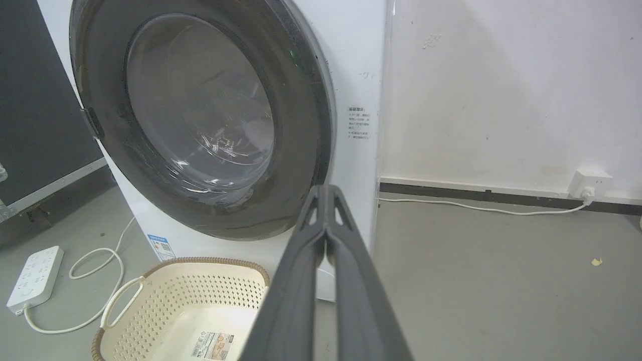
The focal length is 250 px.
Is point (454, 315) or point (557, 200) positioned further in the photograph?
point (557, 200)

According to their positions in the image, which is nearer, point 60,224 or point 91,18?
point 91,18

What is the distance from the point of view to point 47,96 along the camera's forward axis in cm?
87.5

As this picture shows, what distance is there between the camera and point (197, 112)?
1.569 ft

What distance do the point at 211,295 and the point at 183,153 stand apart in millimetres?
356

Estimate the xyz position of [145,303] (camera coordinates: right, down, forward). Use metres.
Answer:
(-0.386, 0.278, 0.529)

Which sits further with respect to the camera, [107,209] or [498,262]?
[107,209]

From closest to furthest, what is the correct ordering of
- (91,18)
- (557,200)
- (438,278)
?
(91,18)
(438,278)
(557,200)

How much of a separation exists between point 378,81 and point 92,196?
58.10 inches

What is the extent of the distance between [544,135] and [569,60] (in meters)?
0.225

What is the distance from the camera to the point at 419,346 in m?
0.521

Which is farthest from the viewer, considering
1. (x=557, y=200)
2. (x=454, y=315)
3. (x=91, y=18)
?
(x=557, y=200)

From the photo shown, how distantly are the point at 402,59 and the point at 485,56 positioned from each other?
238 millimetres

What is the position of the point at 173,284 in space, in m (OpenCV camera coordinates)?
(-0.353, 0.257, 0.585)

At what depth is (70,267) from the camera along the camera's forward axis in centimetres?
76.6

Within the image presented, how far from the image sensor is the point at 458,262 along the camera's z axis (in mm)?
701

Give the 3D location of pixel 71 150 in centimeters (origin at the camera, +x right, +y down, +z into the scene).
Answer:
(-103.2, -11.6, 97.8)

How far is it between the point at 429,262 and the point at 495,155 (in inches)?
17.55

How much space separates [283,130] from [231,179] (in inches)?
8.56

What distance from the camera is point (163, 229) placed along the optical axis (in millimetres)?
628

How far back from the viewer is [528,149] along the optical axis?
793 mm

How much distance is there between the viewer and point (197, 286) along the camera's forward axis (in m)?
0.600

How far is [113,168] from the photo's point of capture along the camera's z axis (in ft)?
1.832
